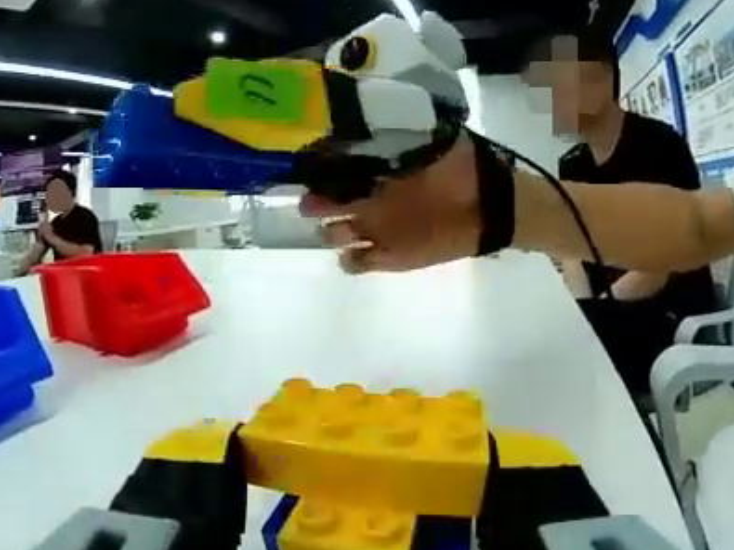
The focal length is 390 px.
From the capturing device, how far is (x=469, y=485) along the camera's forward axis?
0.262 ft

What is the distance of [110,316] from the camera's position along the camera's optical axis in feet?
0.957

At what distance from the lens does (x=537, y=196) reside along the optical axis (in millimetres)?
245

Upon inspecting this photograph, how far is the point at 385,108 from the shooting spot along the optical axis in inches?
5.92

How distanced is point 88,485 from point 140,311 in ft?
0.684

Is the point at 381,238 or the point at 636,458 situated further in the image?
the point at 381,238

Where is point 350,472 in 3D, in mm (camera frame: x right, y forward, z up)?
(-3, 84, -47)

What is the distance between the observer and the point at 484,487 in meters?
0.079

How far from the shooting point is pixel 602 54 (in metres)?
0.593

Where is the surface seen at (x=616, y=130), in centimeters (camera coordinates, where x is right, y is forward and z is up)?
(52.1, 65.7, 28.6)

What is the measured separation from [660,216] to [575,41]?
0.565 metres

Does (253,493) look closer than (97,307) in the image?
Yes

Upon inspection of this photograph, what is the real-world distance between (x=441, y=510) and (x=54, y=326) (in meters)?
0.426

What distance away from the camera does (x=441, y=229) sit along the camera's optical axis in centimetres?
23.8

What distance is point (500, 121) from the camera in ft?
13.451

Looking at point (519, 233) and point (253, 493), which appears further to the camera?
point (519, 233)

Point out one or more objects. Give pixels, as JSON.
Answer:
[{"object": "wide yellow block", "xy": [367, 441]}, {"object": "white table", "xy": [340, 313]}, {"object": "single blue block", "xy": [166, 145]}, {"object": "seated person", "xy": [617, 190]}]

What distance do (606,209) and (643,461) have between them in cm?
18.9
